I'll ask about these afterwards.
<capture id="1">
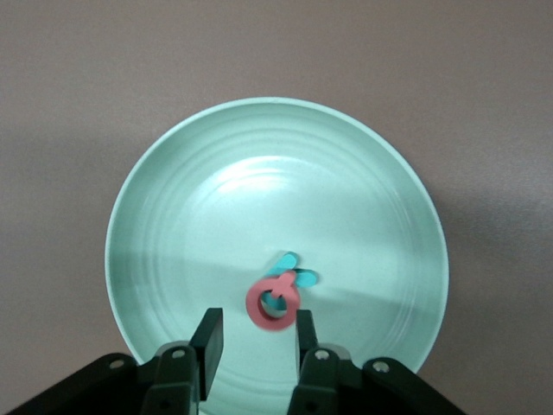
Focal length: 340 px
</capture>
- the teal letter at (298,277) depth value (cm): 20.4
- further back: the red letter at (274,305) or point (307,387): red letter at (274,305)
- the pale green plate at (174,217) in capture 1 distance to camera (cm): 21.6
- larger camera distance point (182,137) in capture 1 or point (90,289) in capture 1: point (90,289) in capture 1
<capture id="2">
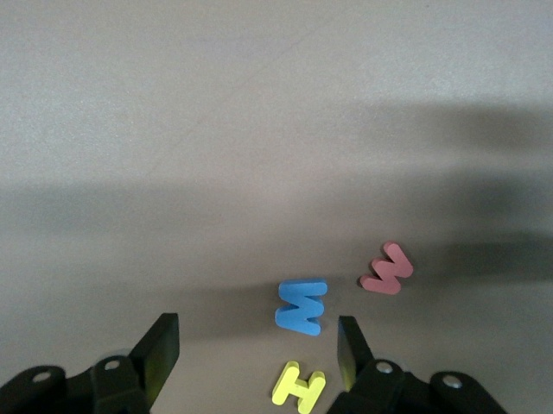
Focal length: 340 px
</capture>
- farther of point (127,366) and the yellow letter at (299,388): yellow letter at (299,388)
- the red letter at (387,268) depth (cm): 21.9
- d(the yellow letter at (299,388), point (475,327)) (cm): 13.2
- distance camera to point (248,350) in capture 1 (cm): 22.0
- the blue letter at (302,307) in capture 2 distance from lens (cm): 22.2
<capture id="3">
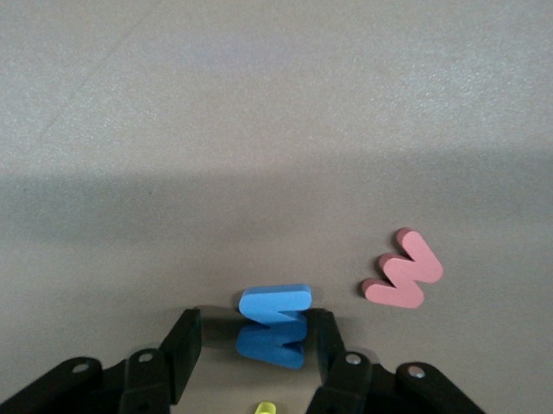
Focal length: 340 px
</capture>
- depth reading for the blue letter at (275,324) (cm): 15.0
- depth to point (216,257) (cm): 15.2
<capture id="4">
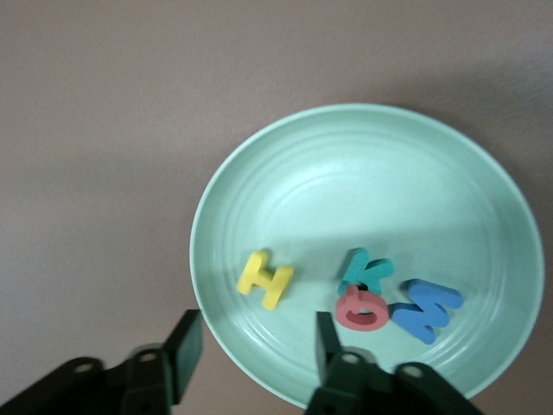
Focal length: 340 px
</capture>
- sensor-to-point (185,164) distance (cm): 23.1
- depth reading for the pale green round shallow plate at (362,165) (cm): 19.7
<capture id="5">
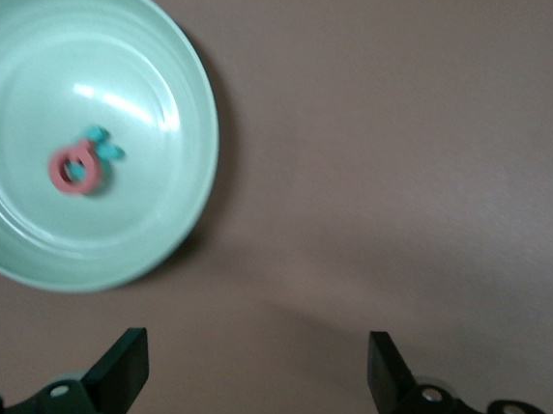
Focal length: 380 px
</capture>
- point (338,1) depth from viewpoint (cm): 24.4
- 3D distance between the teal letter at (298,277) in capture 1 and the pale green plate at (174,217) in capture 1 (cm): 8.8
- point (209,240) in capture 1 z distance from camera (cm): 21.7
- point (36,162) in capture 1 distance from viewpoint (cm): 23.3
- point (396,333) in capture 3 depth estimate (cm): 15.7
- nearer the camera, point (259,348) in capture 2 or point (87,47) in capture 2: point (87,47) in capture 2
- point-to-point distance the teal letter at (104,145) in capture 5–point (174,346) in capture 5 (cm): 15.0
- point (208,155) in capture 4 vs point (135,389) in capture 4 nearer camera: point (135,389) in capture 4
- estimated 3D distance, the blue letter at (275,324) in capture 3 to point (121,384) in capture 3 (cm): 6.6
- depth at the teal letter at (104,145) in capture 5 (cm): 25.3
